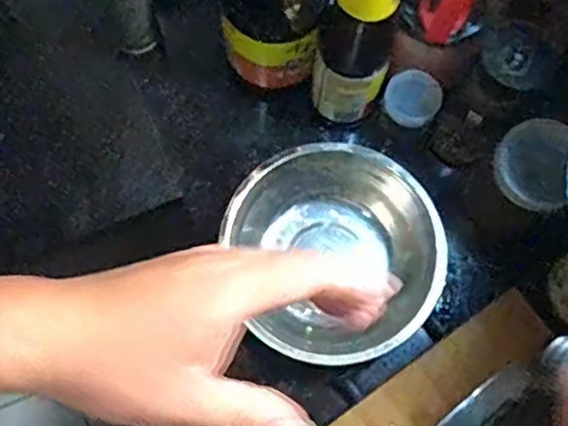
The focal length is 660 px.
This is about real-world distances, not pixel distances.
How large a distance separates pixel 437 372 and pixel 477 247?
0.473 ft

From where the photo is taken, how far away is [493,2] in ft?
1.990

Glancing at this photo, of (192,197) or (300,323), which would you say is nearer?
(300,323)

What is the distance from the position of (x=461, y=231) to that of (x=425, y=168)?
77 millimetres

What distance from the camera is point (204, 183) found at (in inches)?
28.70

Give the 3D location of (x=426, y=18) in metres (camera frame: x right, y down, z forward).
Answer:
(0.129, -0.173, 0.607)

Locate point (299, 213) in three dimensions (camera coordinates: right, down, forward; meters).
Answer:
(0.016, 0.003, 0.681)

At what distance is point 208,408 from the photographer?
0.926 ft

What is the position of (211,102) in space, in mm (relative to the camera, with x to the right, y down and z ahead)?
(-77, -116, 717)

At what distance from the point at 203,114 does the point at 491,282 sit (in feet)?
1.167

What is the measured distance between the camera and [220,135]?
0.721 meters

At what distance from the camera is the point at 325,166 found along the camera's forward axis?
2.167 feet

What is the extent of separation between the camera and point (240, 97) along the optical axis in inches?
28.05

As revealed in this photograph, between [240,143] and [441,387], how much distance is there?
33.0cm

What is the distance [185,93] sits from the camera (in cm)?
71.9

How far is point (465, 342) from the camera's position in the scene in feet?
2.104

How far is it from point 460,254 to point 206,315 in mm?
476

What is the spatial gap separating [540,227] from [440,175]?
114mm

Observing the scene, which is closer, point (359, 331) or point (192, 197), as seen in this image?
point (359, 331)

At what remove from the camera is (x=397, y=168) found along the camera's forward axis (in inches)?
25.74
